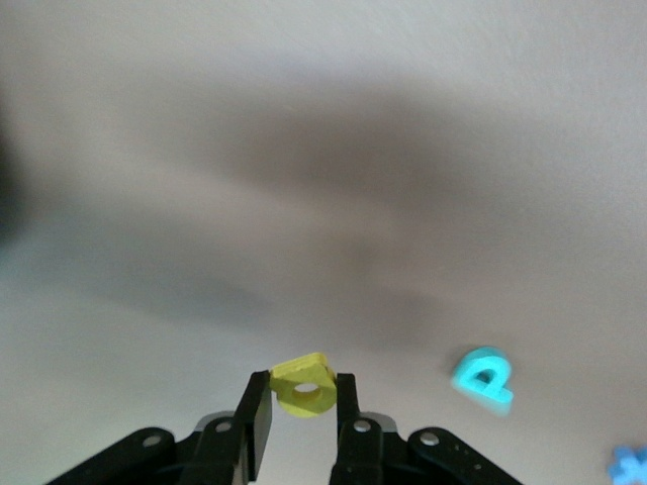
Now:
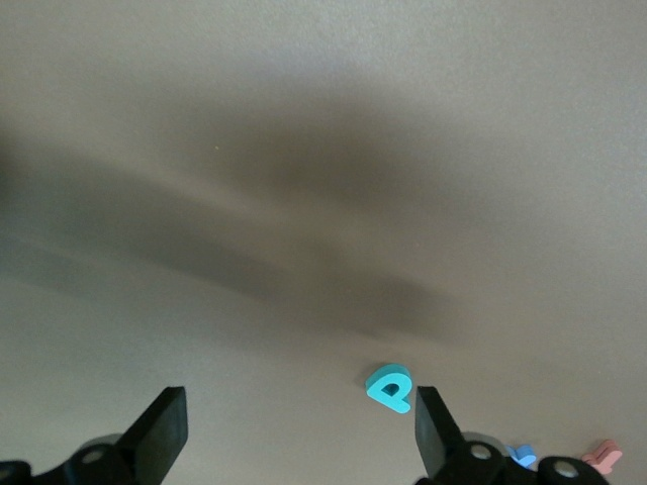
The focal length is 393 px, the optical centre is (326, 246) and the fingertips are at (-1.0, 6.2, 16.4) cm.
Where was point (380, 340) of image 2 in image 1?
[464, 319]
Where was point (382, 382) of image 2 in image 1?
[475, 368]
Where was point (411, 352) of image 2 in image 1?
[506, 331]
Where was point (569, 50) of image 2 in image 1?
out of view
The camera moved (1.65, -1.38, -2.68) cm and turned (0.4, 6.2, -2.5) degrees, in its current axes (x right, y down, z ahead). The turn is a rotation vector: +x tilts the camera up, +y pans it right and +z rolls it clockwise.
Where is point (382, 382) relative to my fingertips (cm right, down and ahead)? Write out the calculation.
Same point in image 1: (475, 368)
Lens distortion: small
Without the rotation = (475, 368) rotated by (-0.4, -6.2, 2.5) degrees = (423, 372)
Parallax in x = 423 − 382 = 41 px
Pixels from centre = 423 − 326 = 97 px
Depth = (focal length × move right − pixels from centre × move ahead) ÷ parallax = (393 × 1.65 − 97 × (-2.68)) ÷ 41 = (648.45 − (-259.96)) ÷ 41 = 908.41 ÷ 41 = 22.2 cm
Right of the camera = (x − centre x) × depth ÷ focal length = (382 − 326) × 22.2 ÷ 393 = 3.2 cm
Down from the camera = (y − centre y) × depth ÷ focal length = (382 − 246) × 22.2 ÷ 393 = 7.7 cm
Offset = (right, down, depth) − fingertips = (3.2, 7.7, 22.2) − (-1.0, 6.2, 16.4) = (4.2, 1.5, 5.8) cm
Between the fingers? no
